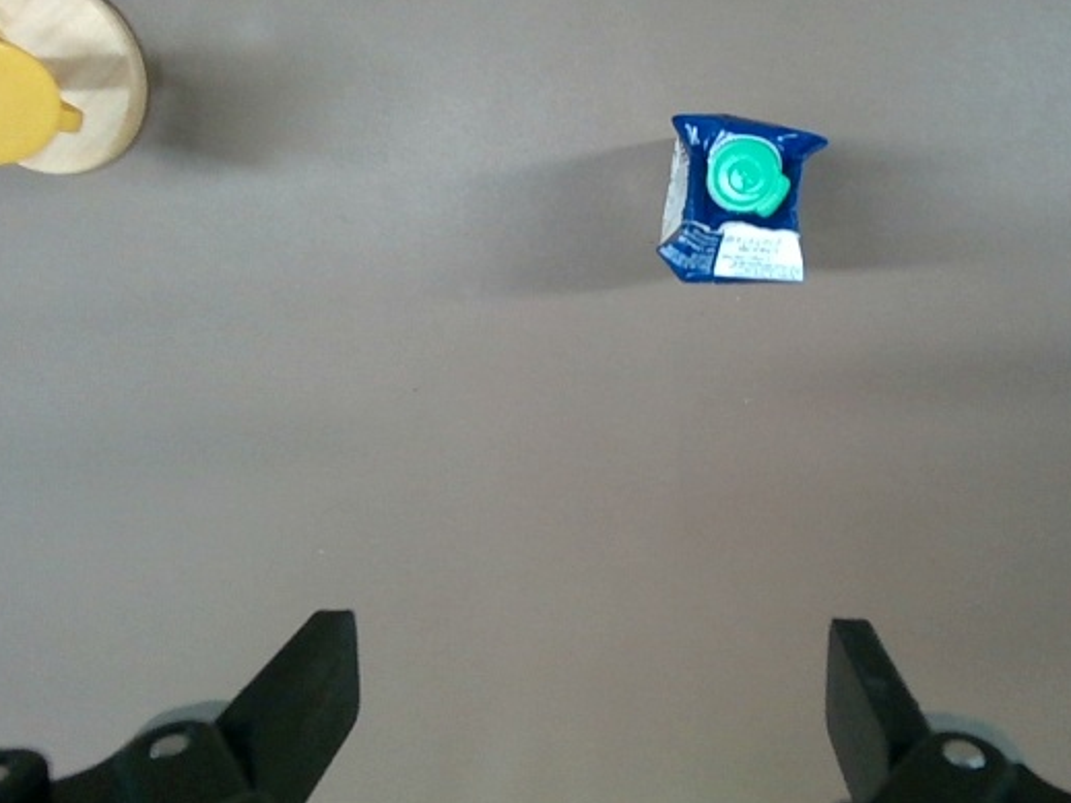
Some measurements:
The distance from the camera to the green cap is 13.4 inches.
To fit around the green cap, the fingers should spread 1.3 inches.
